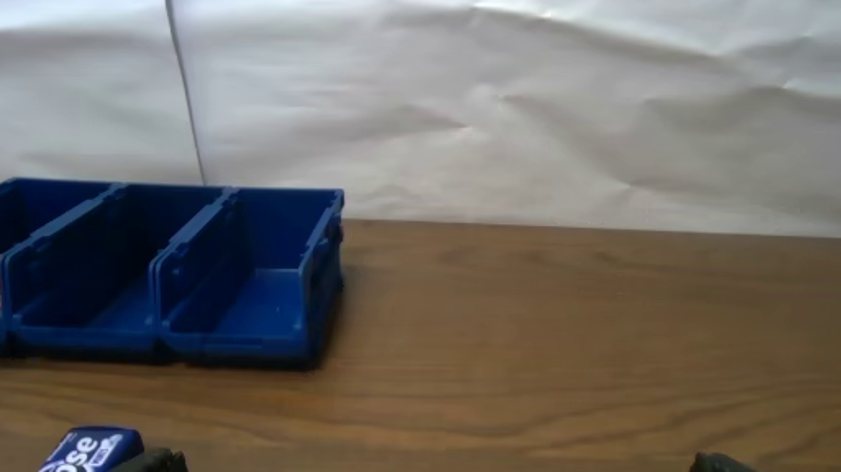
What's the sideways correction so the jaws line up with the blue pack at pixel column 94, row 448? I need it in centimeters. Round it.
Best guess: 19 centimeters left.

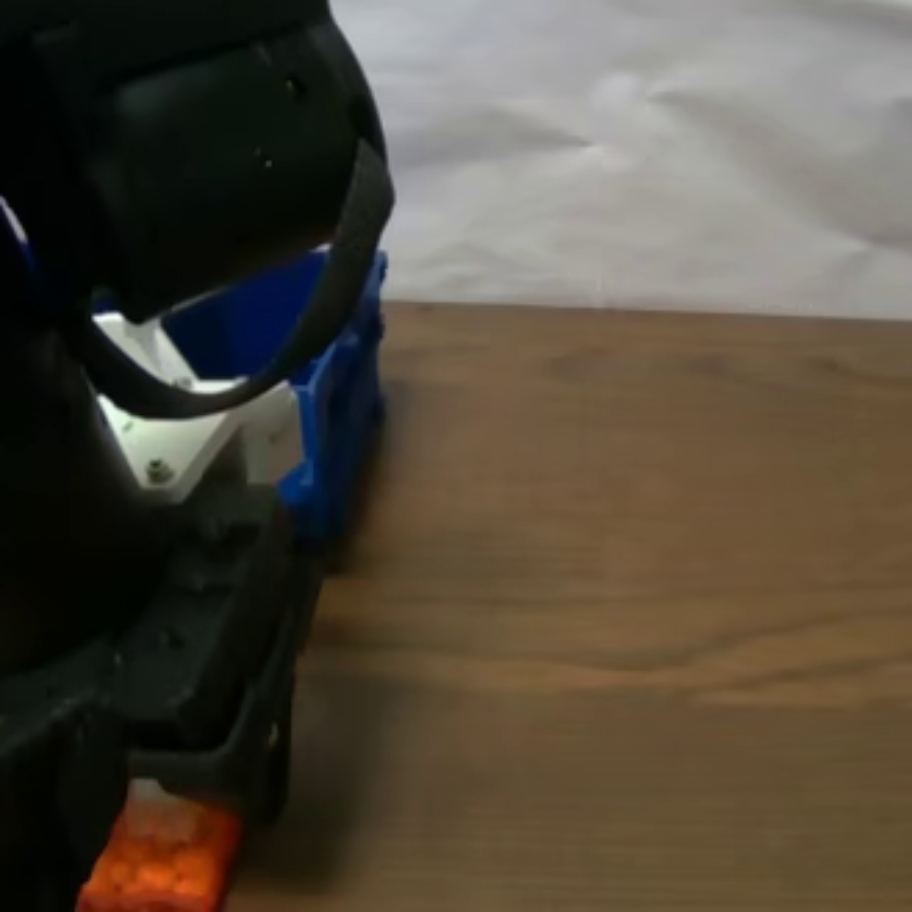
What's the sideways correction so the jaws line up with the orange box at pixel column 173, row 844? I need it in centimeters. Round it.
Best guess: 11 centimeters left.

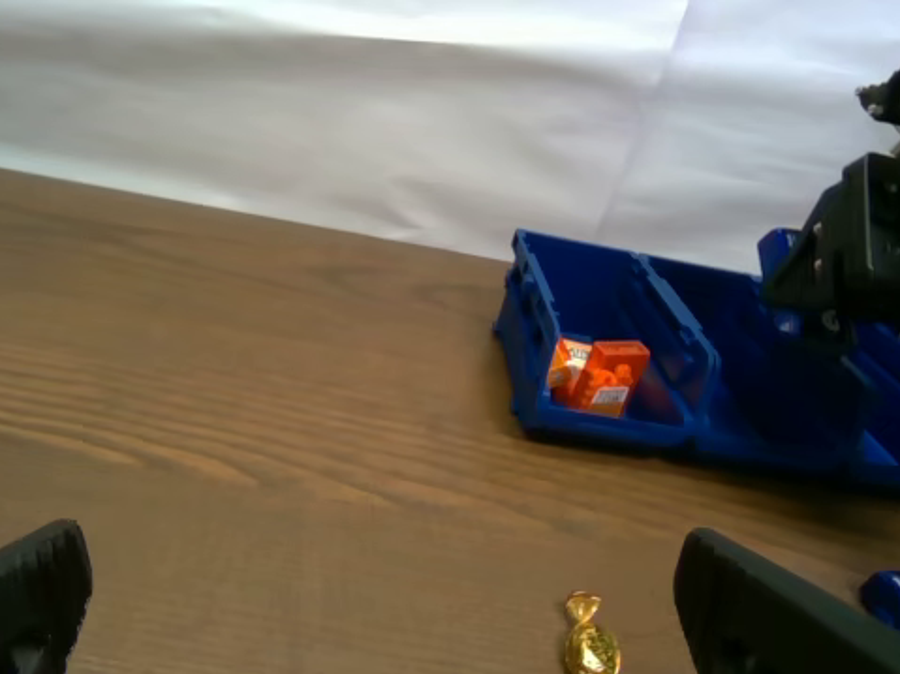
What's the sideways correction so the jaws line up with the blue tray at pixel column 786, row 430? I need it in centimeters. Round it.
Best guess: 27 centimeters right.

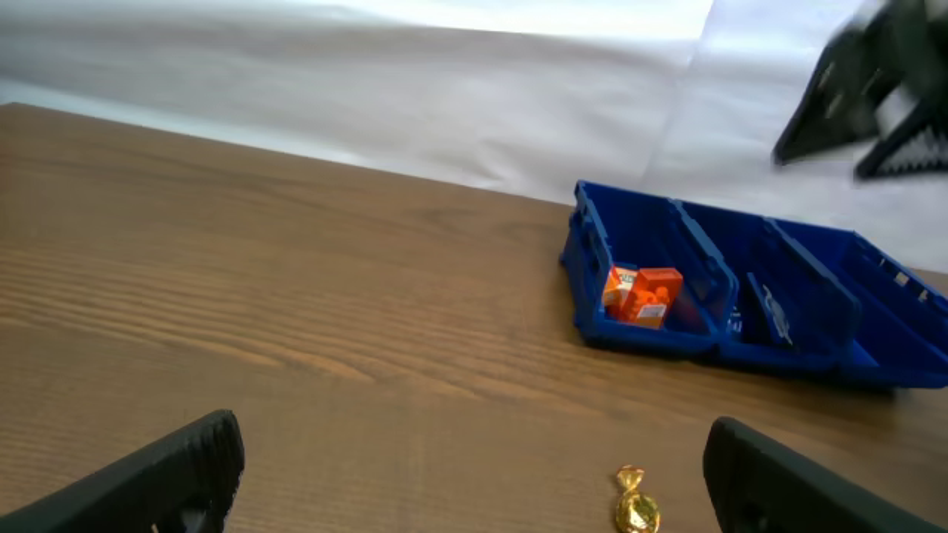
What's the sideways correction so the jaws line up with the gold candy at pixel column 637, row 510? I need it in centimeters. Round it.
Best guess: 9 centimeters right.

